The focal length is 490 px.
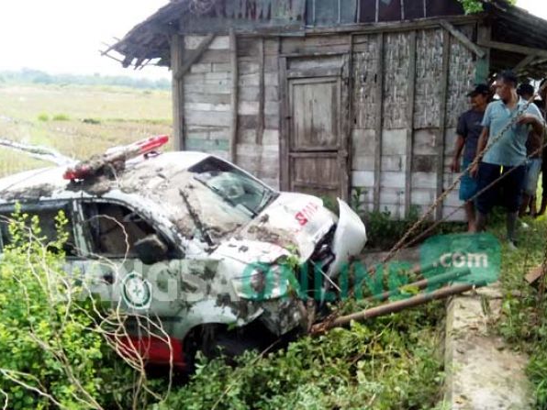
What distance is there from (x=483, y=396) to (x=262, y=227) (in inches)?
85.2

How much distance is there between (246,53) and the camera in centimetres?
785

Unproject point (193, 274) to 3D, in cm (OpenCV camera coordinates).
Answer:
(-62, 54, 375)

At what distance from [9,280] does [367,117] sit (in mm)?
5406

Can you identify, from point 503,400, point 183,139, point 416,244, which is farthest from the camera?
point 183,139

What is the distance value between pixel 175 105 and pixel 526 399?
710 cm

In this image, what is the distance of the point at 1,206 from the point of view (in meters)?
4.47

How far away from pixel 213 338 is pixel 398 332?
5.01 ft

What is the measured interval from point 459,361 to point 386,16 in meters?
5.51

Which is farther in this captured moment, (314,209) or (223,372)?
(314,209)

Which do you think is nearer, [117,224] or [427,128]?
[117,224]

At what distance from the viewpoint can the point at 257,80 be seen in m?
7.84

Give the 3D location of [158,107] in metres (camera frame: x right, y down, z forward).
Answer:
(-3.52, -2.97, 14.90)

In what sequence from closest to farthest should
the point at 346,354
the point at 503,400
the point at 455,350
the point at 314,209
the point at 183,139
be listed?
the point at 503,400, the point at 455,350, the point at 346,354, the point at 314,209, the point at 183,139

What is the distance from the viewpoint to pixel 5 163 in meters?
10.0

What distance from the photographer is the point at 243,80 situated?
793 cm

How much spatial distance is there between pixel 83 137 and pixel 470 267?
1086 centimetres

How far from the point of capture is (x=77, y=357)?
3.38 metres

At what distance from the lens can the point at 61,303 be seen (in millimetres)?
3502

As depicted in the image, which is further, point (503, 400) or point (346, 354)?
point (346, 354)

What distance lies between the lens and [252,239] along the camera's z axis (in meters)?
3.98

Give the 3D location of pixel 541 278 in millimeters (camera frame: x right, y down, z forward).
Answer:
(1786, 488, 3237)

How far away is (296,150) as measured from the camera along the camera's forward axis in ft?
25.7
